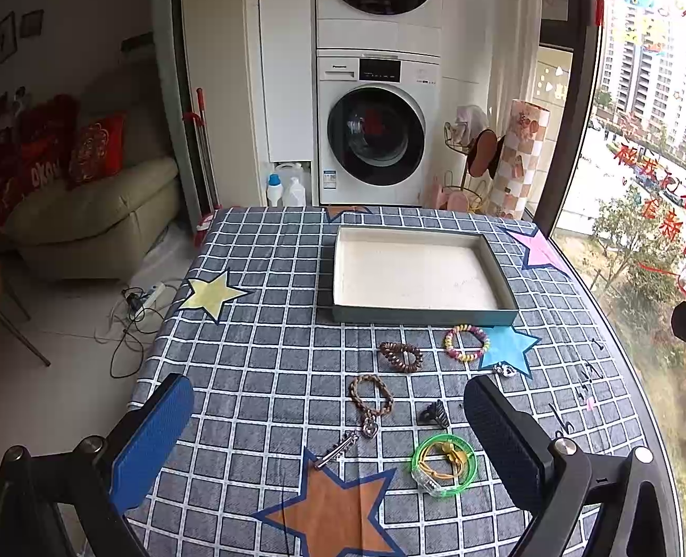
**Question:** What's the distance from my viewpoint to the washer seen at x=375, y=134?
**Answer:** Around 1413 millimeters.

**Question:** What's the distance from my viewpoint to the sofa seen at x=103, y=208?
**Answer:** Around 929 millimeters.

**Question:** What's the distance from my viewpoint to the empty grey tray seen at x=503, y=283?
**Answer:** Around 503 millimeters.

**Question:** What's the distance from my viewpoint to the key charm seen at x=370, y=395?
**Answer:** Around 376 millimeters.

